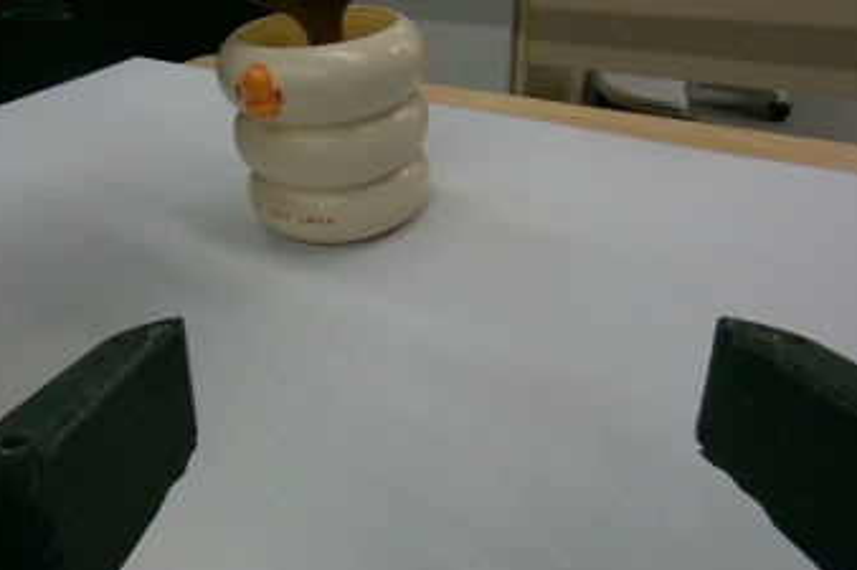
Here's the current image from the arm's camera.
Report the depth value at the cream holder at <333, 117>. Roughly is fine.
25 cm
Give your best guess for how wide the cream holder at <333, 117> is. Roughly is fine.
9 cm
